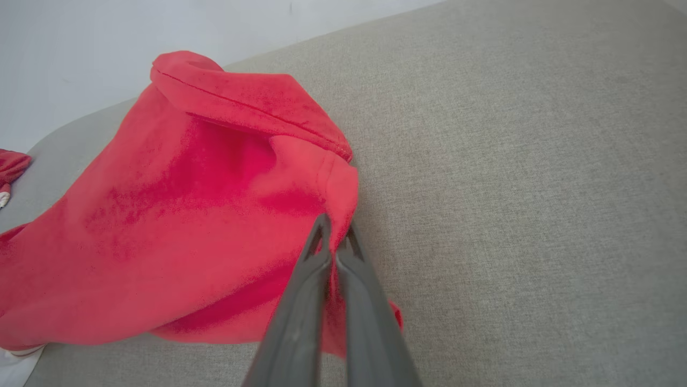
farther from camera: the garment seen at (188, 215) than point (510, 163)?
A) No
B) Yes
B
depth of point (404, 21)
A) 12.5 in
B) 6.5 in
A
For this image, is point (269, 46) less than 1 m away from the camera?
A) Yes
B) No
A
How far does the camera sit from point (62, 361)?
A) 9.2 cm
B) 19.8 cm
B
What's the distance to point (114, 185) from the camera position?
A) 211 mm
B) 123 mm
A
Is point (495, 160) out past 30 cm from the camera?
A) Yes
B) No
B
